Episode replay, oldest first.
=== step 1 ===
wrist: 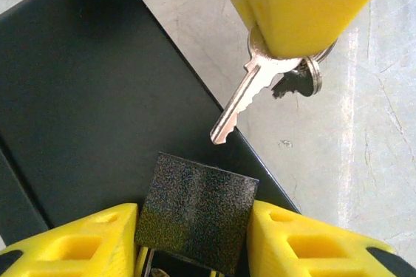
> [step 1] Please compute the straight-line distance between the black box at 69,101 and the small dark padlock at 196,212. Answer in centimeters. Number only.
5.7
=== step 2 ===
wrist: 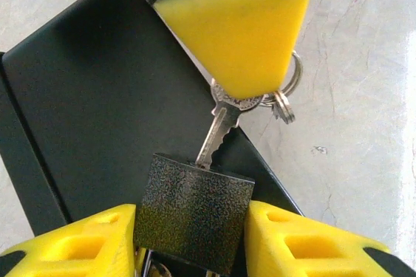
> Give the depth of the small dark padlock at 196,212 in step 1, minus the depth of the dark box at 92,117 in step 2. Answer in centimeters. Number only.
-3.1
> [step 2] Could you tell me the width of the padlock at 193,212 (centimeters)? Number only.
3.0
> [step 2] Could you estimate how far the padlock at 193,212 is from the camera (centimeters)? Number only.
8.3
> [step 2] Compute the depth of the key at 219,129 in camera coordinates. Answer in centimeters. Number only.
9.7
